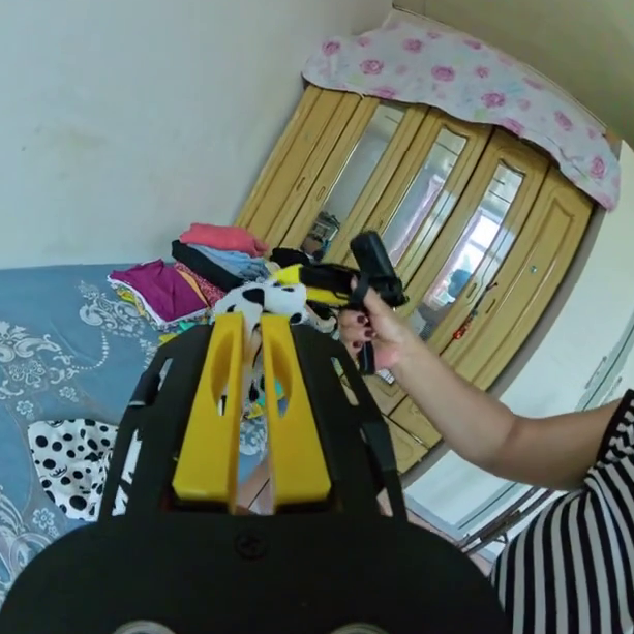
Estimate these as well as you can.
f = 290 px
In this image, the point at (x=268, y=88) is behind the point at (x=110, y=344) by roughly two feet.
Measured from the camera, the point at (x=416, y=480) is six feet away.
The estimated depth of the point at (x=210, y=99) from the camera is four feet.
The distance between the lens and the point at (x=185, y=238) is four feet.
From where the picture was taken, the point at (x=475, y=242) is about five feet away.
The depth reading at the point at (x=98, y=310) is three feet.
